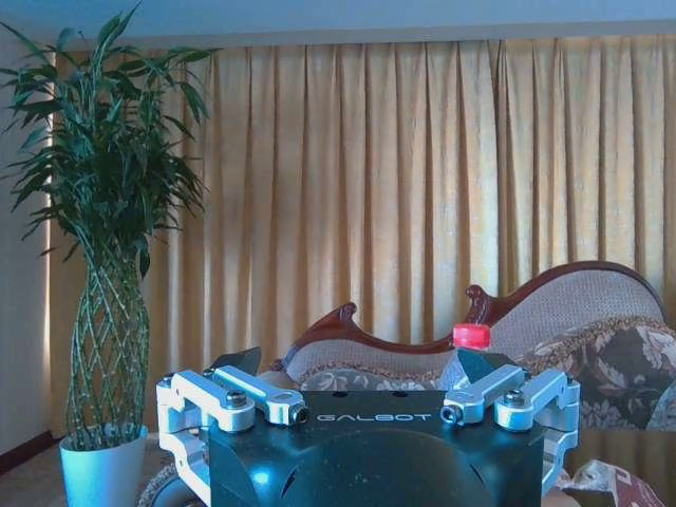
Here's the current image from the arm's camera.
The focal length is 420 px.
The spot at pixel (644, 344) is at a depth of 150.0 centimeters.
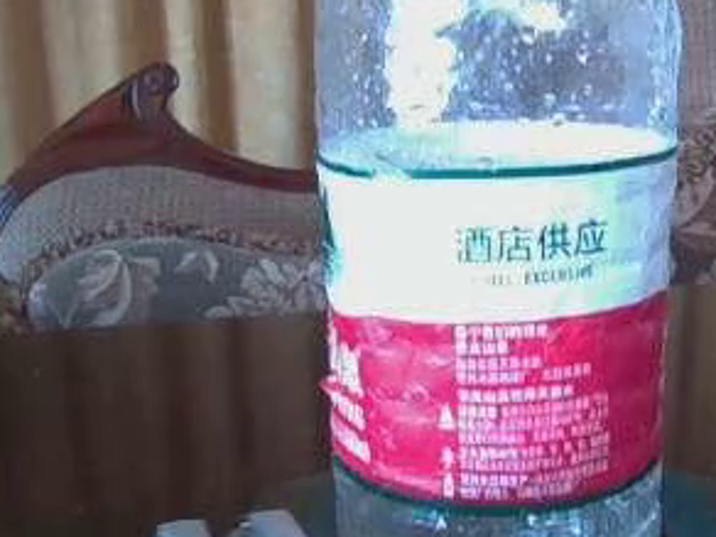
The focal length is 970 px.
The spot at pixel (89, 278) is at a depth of 135.9 centimeters.
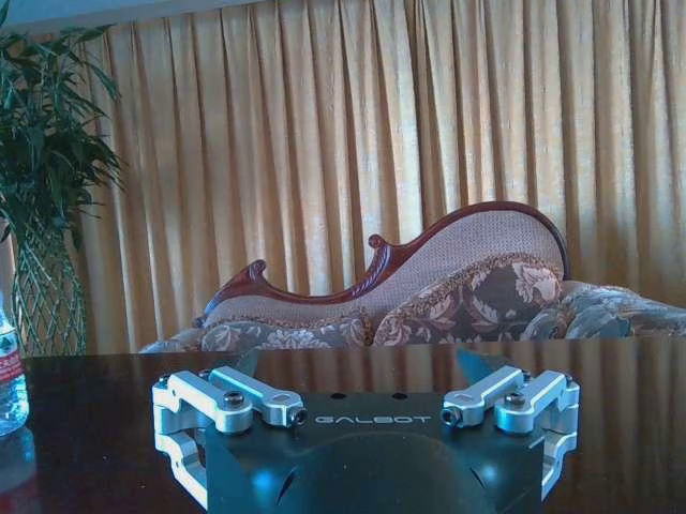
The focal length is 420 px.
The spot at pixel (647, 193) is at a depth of 224.6 centimeters.
